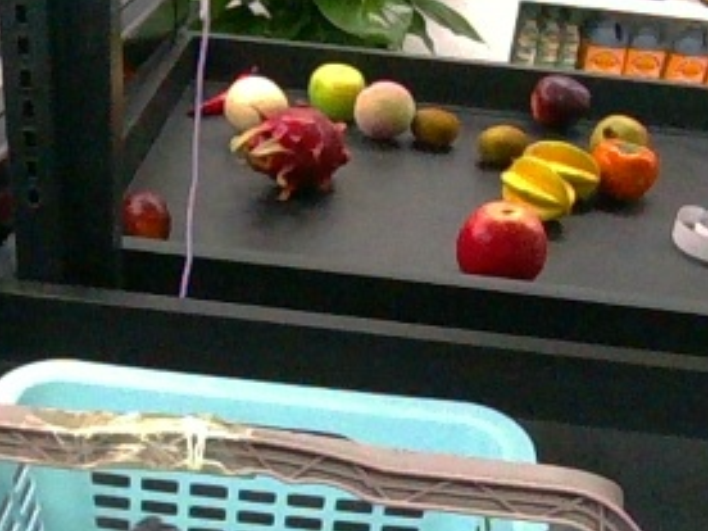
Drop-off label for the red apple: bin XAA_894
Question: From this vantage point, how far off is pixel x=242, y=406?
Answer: 567 mm.

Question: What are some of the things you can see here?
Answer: Assorted fruit, a black shelf, a light blue basket, green leaves and bottles

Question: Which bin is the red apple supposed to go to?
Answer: Bin XAA_894

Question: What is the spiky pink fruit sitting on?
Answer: The spiky pink fruit is sitting on the black shelf.

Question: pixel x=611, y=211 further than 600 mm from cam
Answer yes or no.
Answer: Yes.

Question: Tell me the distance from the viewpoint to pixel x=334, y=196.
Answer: 1323 mm.

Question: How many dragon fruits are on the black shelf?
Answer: Just one

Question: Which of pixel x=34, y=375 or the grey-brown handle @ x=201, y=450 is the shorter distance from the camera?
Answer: The grey-brown handle @ x=201, y=450.

